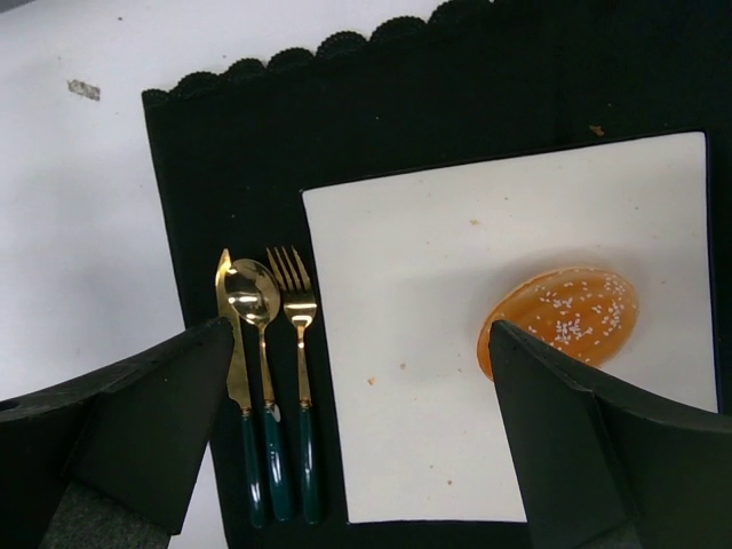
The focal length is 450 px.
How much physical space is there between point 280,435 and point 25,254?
261 millimetres

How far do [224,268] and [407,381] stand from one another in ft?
0.478

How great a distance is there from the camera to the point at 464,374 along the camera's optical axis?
0.267 metres

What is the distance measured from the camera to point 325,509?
303mm

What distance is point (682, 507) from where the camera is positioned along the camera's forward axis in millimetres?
59

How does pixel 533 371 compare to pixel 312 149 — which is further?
pixel 312 149

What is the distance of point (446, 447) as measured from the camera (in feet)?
0.892

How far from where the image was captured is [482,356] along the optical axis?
245 millimetres

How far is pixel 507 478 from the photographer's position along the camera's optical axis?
263 millimetres

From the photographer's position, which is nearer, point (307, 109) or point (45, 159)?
point (307, 109)

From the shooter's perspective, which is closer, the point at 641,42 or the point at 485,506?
the point at 641,42

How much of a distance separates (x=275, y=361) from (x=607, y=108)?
0.830ft

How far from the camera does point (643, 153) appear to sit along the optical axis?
8.80 inches

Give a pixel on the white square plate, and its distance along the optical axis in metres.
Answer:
[435, 378], 0.271 metres

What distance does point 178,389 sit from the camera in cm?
11.0

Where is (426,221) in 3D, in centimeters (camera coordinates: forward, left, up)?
(26.0, -2.9, 2.9)

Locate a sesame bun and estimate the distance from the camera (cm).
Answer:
(562,319), 21.1 cm

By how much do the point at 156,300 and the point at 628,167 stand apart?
321 millimetres

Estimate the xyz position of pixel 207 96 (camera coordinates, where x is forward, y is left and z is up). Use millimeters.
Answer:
(297, 112, 116)
